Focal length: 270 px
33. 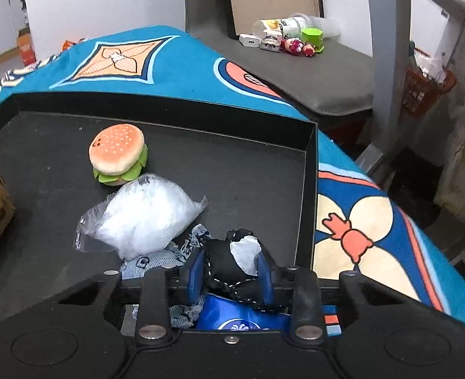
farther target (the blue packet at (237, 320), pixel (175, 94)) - pixel (175, 94)
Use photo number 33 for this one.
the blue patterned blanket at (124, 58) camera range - 39.2 centimeters
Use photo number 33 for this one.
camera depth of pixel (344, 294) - 7.9 centimeters
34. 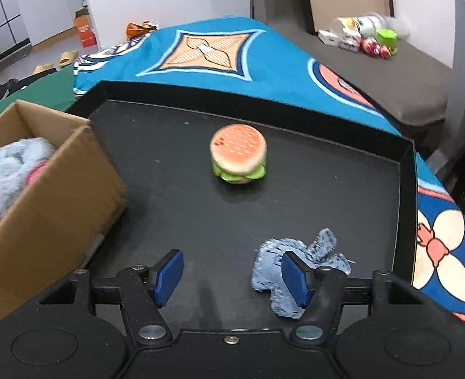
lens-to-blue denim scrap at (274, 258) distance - 18.3 centimeters
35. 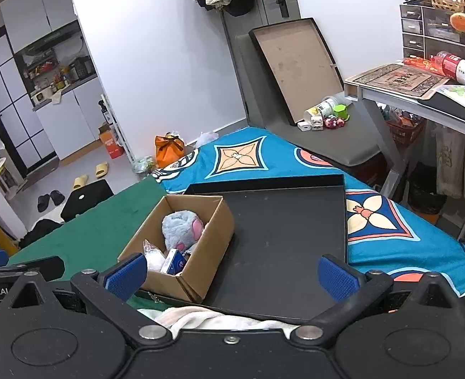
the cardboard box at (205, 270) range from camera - 45.0 centimeters
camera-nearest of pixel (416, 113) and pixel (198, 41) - pixel (416, 113)
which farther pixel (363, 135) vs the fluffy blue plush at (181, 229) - pixel (363, 135)
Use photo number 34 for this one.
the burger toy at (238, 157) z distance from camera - 22.4 centimeters
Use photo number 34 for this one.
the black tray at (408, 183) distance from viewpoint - 20.8 centimeters
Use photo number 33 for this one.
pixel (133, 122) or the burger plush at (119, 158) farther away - pixel (133, 122)
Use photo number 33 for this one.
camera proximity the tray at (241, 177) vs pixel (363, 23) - the tray at (241, 177)
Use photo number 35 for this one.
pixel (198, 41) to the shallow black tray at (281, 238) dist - 158.3 centimeters
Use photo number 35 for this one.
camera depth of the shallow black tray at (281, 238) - 53.7 centimeters
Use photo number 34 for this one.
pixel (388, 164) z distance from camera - 24.2 centimeters
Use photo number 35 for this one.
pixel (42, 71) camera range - 228.6 centimeters
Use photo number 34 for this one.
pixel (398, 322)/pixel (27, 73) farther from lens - pixel (27, 73)
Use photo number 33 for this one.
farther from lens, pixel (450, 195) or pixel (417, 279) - pixel (450, 195)
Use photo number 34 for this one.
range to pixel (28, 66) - 161.9 centimeters
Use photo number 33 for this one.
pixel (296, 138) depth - 23.9 centimeters
